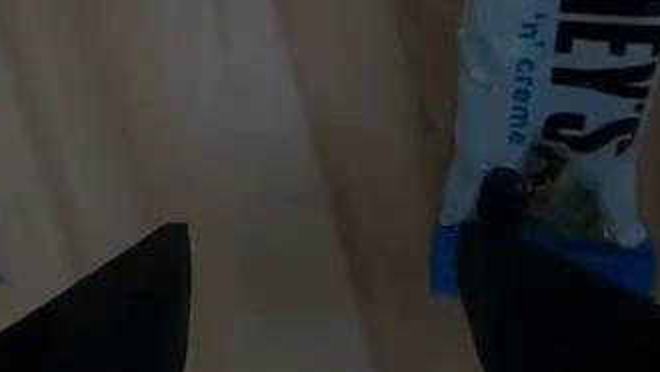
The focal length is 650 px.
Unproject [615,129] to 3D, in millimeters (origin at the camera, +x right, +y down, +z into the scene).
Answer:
(41, -9, 98)

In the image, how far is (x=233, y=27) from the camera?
0.380 ft

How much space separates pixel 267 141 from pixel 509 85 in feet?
0.142

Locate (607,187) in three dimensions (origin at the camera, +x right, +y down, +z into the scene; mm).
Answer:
(41, 0, 102)

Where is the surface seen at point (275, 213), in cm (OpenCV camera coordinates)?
(-1.0, 0.5, 12.0)

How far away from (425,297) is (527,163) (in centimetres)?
3.0

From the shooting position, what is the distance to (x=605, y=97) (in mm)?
97

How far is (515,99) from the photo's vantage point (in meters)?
0.099

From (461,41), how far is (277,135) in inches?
1.44

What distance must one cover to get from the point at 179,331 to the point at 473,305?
45mm

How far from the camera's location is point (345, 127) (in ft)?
0.377

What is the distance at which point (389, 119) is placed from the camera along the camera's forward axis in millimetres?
113

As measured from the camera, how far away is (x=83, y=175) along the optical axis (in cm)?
12.6

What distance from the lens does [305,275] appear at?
0.121 m

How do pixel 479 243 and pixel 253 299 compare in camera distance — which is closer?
pixel 479 243

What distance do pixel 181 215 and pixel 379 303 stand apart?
4.0 centimetres

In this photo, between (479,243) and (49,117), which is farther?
(49,117)

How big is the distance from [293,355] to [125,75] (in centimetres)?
6.2

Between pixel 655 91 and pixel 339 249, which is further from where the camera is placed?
pixel 339 249

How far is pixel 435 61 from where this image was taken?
0.362ft

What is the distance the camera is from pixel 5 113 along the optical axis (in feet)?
0.419
